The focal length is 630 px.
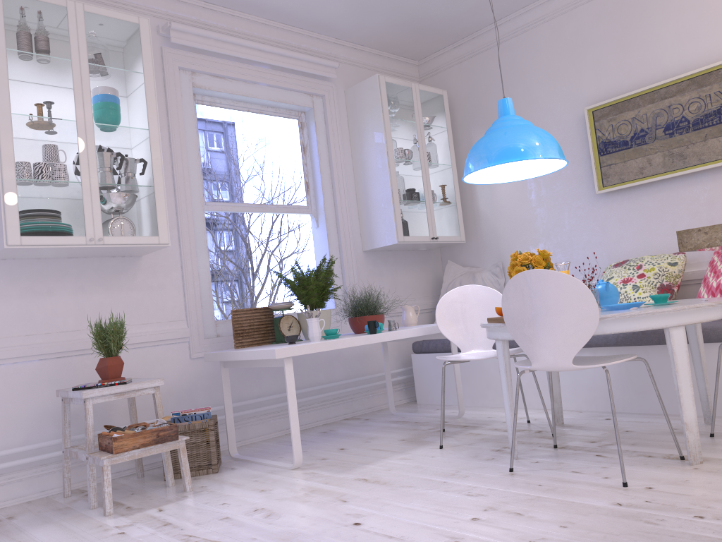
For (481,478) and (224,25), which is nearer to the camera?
(481,478)

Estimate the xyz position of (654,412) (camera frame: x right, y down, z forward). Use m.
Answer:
(1.65, 0.80, 3.52)

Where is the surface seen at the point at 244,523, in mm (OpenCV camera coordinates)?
(-446, 964, 2392)

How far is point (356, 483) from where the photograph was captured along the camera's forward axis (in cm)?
277

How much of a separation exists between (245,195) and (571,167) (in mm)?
2402

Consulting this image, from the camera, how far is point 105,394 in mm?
2948

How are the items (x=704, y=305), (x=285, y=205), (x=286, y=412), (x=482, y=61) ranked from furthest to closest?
1. (x=482, y=61)
2. (x=285, y=205)
3. (x=286, y=412)
4. (x=704, y=305)

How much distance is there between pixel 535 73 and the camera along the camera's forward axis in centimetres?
483

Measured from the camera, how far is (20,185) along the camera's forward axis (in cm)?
299

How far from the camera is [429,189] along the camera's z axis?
5.00m

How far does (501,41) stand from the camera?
16.5 feet

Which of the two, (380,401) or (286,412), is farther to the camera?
(380,401)

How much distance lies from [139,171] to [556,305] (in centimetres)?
228

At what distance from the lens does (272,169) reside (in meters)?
4.66

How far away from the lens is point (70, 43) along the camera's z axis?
3233mm

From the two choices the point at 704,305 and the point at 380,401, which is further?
the point at 380,401

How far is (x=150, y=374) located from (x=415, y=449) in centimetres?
162

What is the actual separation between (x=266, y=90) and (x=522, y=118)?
204 cm

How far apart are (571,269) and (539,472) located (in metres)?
2.36

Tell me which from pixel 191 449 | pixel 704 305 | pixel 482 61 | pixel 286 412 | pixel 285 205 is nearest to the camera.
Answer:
pixel 704 305

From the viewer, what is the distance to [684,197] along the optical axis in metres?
4.06

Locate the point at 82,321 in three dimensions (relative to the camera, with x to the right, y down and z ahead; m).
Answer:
(-1.55, 0.28, 3.48)

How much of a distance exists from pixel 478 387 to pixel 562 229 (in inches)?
53.7
